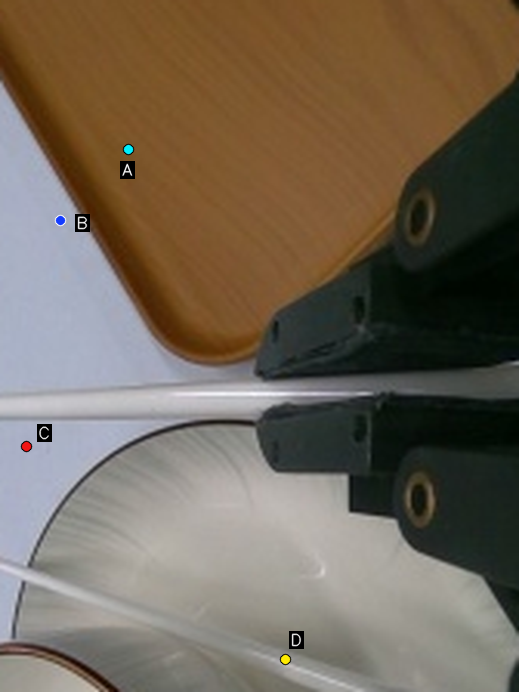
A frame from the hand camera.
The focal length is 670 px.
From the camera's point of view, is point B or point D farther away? point B
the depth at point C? 25.8 centimeters
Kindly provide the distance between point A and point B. 4.1 centimeters
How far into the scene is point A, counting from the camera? 23.6 centimeters
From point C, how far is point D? 13.6 centimeters
